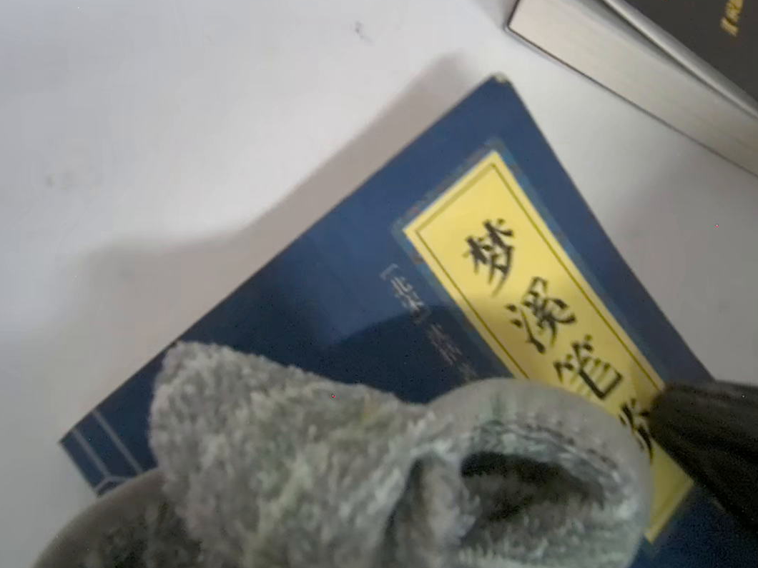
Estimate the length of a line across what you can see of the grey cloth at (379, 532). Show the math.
True span ≈ 10.0 cm
Endpoints: (61, 532), (641, 532)
Span in pixels = 641 − 61 = 580 px
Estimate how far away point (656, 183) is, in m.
0.143
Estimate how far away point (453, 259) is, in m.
0.117
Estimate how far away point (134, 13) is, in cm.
12.9
